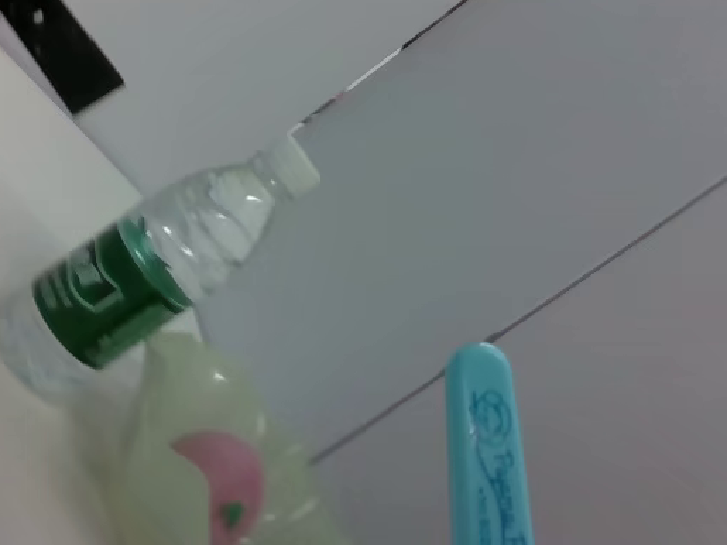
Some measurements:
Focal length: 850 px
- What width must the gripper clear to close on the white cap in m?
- 0.02 m
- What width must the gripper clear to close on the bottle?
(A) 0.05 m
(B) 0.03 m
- A
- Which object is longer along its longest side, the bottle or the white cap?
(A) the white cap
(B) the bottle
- B
